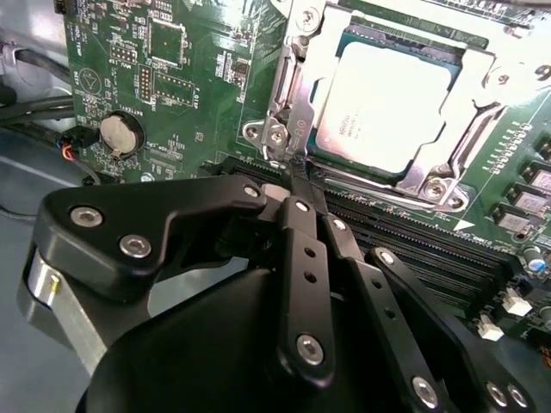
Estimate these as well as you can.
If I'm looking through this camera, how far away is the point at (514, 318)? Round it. Maybe 15cm.
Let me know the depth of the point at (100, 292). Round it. That's 7cm.
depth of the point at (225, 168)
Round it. Depth: 16cm.
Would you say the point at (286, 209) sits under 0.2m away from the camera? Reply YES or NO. YES
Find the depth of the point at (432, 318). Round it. 10cm, roughly.
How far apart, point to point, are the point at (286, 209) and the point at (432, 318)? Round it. That's roughly 5cm.
